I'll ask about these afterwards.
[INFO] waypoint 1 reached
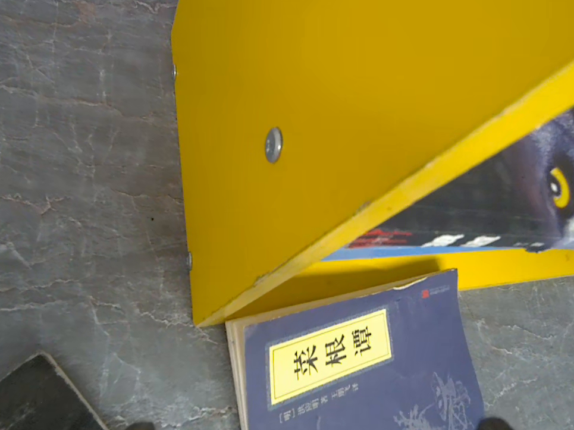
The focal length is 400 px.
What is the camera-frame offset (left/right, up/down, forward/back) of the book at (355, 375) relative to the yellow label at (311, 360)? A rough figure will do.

3 cm to the right, 1 cm down, 2 cm forward.

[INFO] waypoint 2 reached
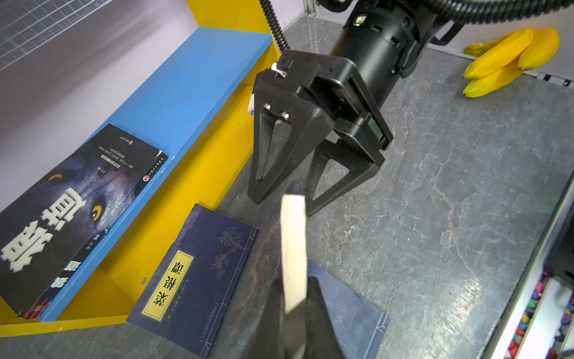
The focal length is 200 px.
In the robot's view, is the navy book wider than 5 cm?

Yes.

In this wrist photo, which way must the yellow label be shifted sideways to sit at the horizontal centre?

Right.

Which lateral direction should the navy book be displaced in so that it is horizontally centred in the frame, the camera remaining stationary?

Right.

